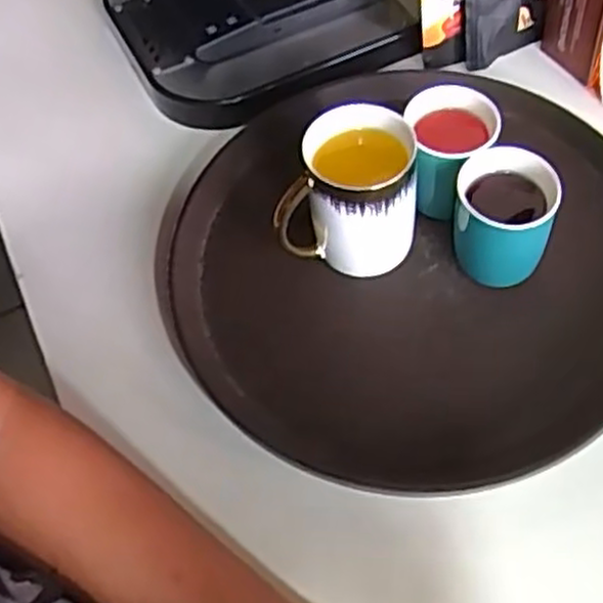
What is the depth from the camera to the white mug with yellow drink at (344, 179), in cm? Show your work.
Opposite edges: (351, 102), (351, 277)
Real size across the view: about 11.9 cm
Size in the image = 277 - 102 = 175 px
Focal length: about 790 px
Depth = focal length * real size / size in the image = 790 * 11.9 / 175 = 53.7 cm
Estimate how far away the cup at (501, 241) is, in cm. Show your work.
Opposite edges: (505, 145), (505, 288)
Real size across the view: about 9.7 cm
Size in the image = 288 - 145 = 143 px
Depth = focal length * real size / size in the image = 790 * 9.7 / 143 = 53.6 cm
